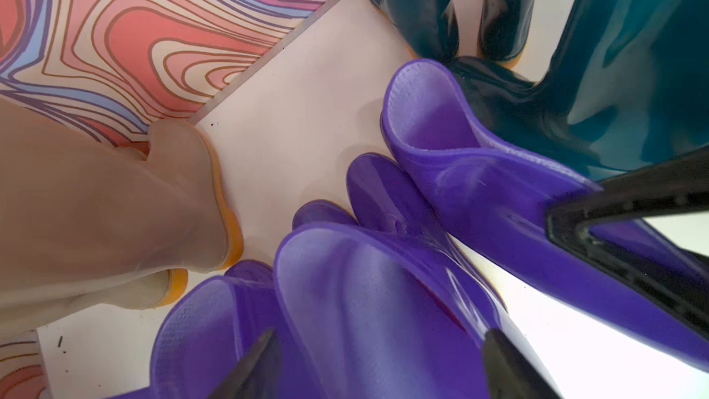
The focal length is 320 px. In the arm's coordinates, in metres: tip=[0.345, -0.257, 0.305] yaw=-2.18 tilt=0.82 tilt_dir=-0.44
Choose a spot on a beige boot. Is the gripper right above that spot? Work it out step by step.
Beige boot: pixel (58, 218)
Going straight down, the gripper lands at: (428, 305)
Gap right in the image: about -0.259 m
Gap up in the image: about 0.064 m
Image right, in the arm's axes = (cos(yaw), sin(yaw)) = (cos(-2.18), sin(-2.18)) = (-0.572, -0.820)
Image up, in the arm's axes = (-sin(yaw), cos(yaw)) = (0.820, -0.572)
Move = gap right * image right + gap up * image up = -0.259 * (-0.572, -0.820) + 0.064 * (0.820, -0.572) = (0.201, 0.176) m
Goal = tip + move = (0.345, -0.257) + (0.201, 0.176) = (0.546, -0.081) m
Distance to move = sqrt(0.201^2 + 0.176^2) = 0.267 m
Lined up (within 0.02 m)? 0.267 >= 0.02, so no
